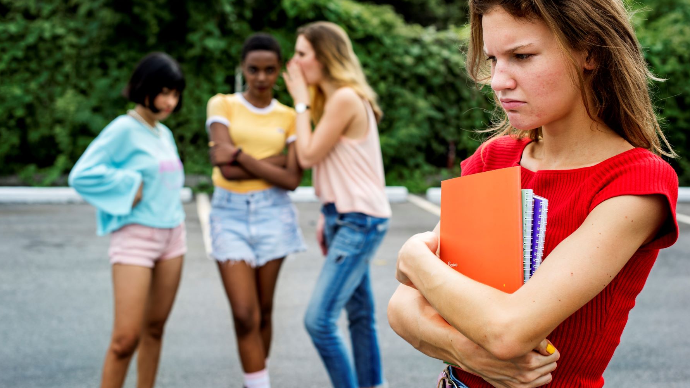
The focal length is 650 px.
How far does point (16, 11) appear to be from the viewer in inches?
424

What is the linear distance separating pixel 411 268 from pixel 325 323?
1.83 meters

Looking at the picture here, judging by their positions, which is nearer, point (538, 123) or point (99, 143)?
point (538, 123)

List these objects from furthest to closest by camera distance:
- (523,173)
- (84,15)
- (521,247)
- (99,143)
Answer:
(84,15), (99,143), (523,173), (521,247)

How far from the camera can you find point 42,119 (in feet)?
34.6

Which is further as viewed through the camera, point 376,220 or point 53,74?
point 53,74

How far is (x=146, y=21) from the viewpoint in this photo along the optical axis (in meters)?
10.3

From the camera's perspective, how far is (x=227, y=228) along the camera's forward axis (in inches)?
137

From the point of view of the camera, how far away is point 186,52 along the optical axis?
35.3 ft

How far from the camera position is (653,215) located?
122cm

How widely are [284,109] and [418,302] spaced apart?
253 centimetres

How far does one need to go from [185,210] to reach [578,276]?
329 inches

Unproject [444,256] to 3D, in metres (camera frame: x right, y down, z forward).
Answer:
(0.22, 0.14, 1.47)

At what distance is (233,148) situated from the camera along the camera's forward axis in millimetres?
3484

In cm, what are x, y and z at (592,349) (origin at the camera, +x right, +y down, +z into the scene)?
(51, 32, 134)

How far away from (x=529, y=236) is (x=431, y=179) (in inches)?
416

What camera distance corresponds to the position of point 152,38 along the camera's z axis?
34.1 ft

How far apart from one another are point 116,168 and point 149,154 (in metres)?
0.18

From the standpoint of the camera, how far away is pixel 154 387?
12.4 ft

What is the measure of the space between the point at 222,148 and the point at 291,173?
39 centimetres

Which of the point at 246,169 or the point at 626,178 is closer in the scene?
the point at 626,178

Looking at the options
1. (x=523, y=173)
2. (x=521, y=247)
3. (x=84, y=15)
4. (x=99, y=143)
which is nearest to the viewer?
(x=521, y=247)

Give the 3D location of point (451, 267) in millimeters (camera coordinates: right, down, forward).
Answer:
(230, 159, 1415)
